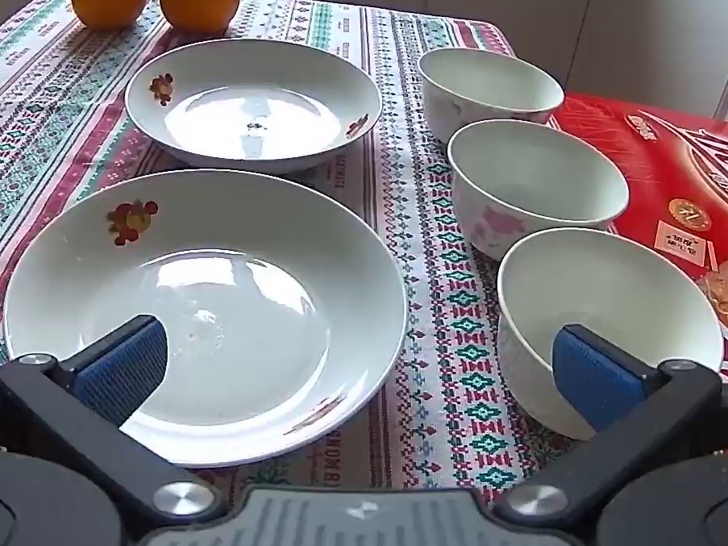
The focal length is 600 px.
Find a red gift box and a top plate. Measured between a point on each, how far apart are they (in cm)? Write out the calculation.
Red gift box: pixel (725, 198), depth: about 46.5 cm
Top plate: pixel (254, 104), depth: about 46.3 cm
Difference across the image: about 41.4 cm
Depth difference = 46.5 - 46.3 = 0.2 cm
Total distance = sqrt(difference across the image^2 + depth difference^2) = sqrt(41.4^2 + 0.2^2) = 41.4 cm
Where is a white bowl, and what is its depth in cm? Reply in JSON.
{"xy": [523, 177], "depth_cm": 38.2}
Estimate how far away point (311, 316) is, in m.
0.29
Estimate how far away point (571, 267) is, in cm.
29.0
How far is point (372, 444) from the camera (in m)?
0.24
